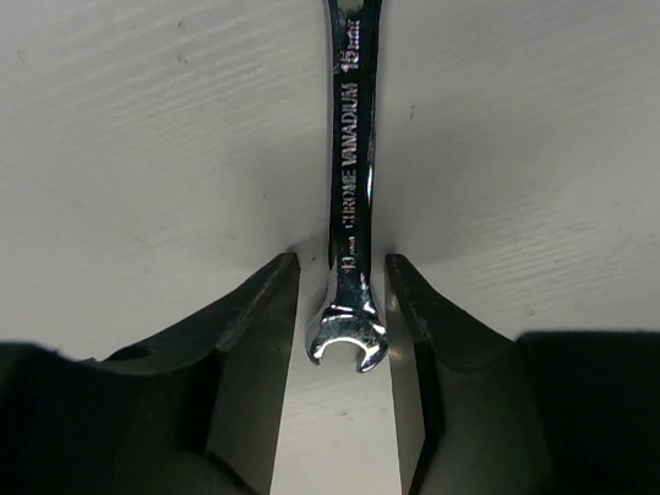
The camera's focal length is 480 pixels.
| remaining stroke from fingertips to the silver wrench at (352, 151) | 0.5 inches |
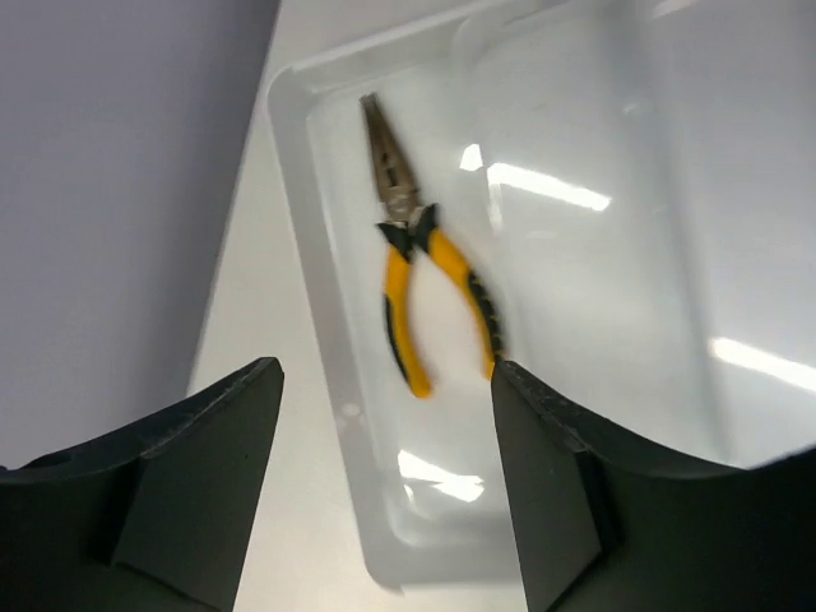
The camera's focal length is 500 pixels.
| remaining stroke from fingertips to the pliers at (406, 230) | 4.8 inches |
